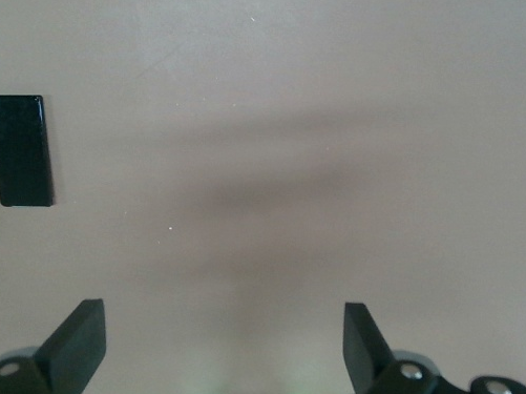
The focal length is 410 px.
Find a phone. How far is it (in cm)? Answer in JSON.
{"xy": [18, 130], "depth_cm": 55.5}
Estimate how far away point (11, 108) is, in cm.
54.7
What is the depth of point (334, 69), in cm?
55.0
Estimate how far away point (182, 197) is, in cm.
58.9
